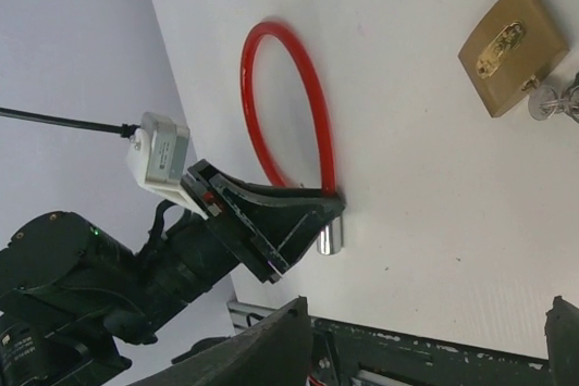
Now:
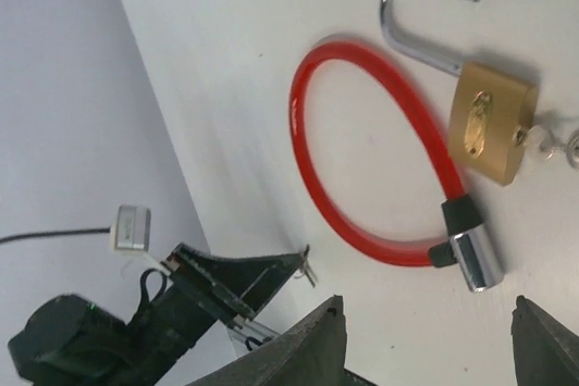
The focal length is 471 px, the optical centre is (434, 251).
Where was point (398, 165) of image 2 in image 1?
[386, 43]
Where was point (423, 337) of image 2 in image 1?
[416, 240]
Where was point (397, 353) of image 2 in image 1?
[392, 275]
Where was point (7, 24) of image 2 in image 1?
[51, 22]
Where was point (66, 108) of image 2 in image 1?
[96, 99]
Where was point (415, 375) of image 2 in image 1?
[410, 294]
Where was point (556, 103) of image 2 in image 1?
out of view
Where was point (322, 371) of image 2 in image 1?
on the gripper
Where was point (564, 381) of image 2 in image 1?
on the gripper
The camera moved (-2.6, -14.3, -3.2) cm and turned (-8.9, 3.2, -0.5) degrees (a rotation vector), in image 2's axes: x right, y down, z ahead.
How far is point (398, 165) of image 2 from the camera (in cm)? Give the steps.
Same point in image 1: (386, 43)
Lens distortion: small
Corrected for the turn = (386, 43) rotated by (8.9, -3.2, 0.5) degrees = (356, -54)
Parallax in y = -54 - 165 = -219 px
Pixels from centre = -54 - 251 = -305 px
Depth = (focal length * move down - pixels from centre * move ahead) / parallax = (471 * (-14.3) - (-305) * (-3.2)) / (-219) = (-6735.3 - 976) / (-219) = -7711.3 / (-219) = 35.2 cm
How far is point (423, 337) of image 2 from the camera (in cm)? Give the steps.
Same point in image 1: (416, 240)
Lens distortion: small
Corrected for the turn = (416, 240) rotated by (8.9, -3.2, 0.5) degrees = (389, 165)
Parallax in y = 165 - 337 = -172 px
Pixels from centre = 165 - 251 = -86 px
Depth = (focal length * move down - pixels from centre * move ahead) / parallax = (471 * (-14.3) - (-86) * (-3.2)) / (-172) = (-6735.3 - 275.2) / (-172) = -7010.5 / (-172) = 40.8 cm
